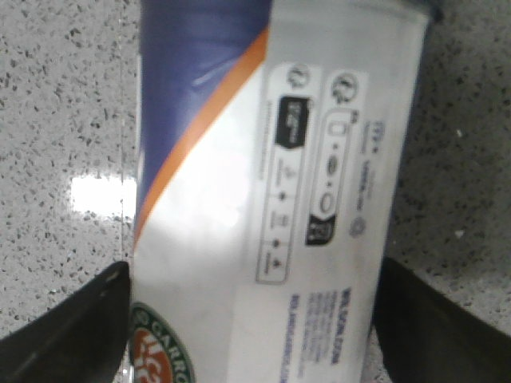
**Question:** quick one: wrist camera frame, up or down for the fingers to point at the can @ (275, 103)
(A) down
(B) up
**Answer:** (B) up

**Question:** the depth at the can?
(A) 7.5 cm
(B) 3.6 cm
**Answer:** (A) 7.5 cm

